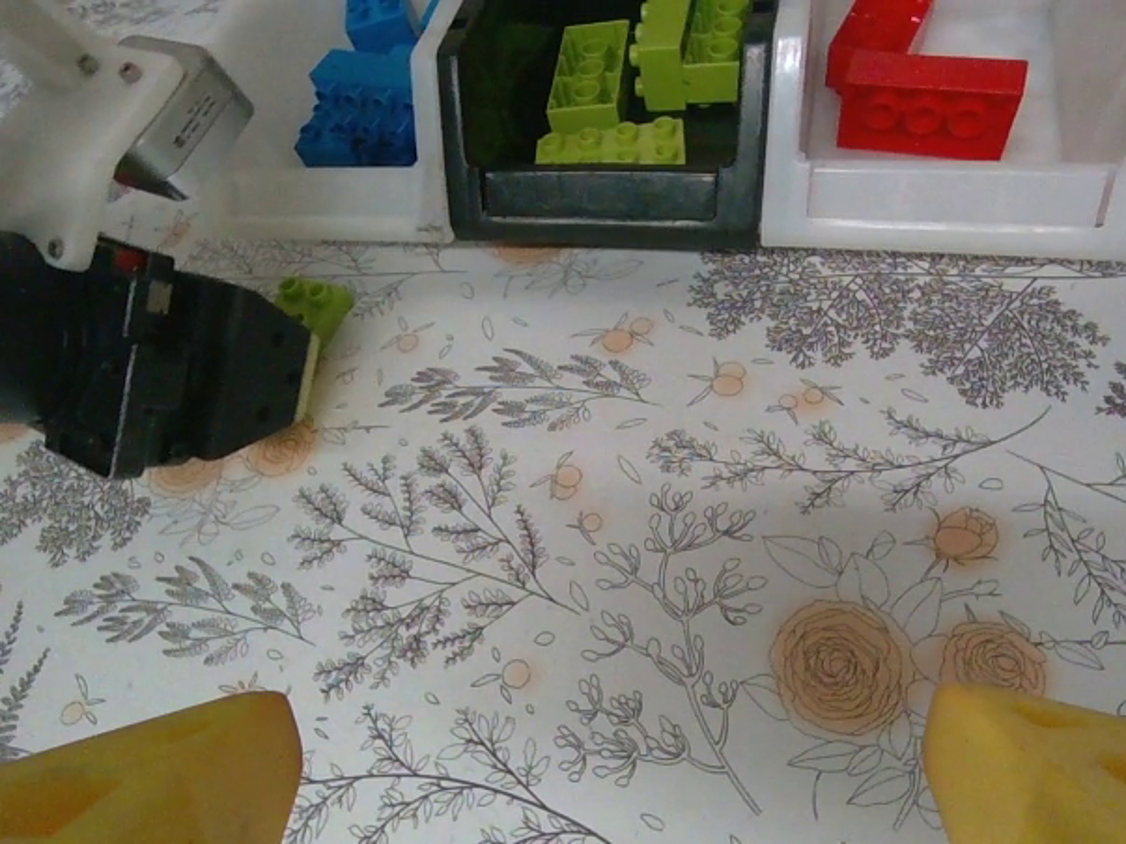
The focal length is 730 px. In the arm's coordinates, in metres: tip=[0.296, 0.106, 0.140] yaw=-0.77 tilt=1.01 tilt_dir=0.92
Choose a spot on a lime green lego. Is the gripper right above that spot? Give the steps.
Lime green lego: at (587, 98)
Spot straight below the gripper: (702, 817)
Offset right in the image ≈ -0.022 m
Offset up in the image ≈ 0.281 m
Image right, in the arm's axes = (cos(yaw), sin(yaw)) = (cos(-0.77), sin(-0.77)) = (0.718, -0.696)
Image up, in the arm's axes = (-sin(yaw), cos(yaw)) = (0.696, 0.718)
Move = offset right × image right + offset up × image up = -0.022 × (0.718, -0.696) + 0.281 × (0.696, 0.718) = (0.180, 0.217) m
Target = tip + move = (0.296, 0.106) + (0.180, 0.217) = (0.476, 0.323) m
Length of the move = √(0.180² + 0.217²) = 0.282 m
Lined up (within 0.02 m)? 0.282 ≥ 0.02, so no
